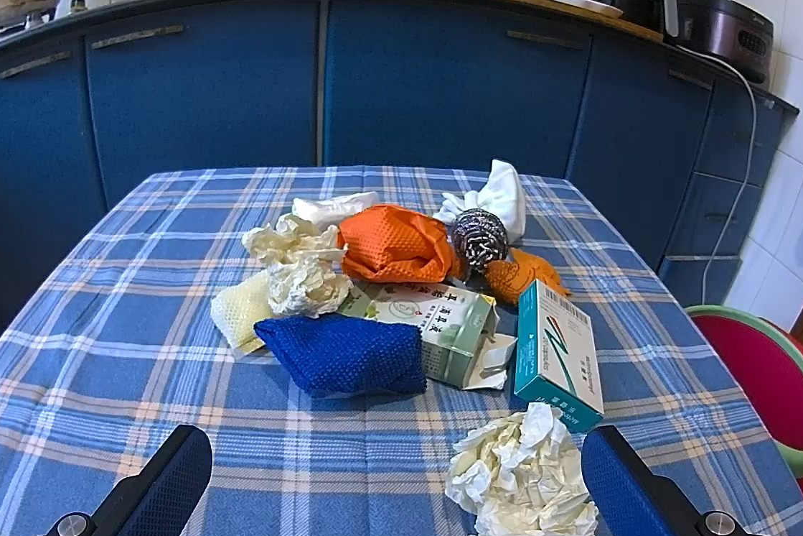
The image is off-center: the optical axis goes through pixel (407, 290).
xyz of the white tissue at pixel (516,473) relative to the camera, in centimetres, axes x forward, y left, z up.

(15.1, -4.3, -6.3)

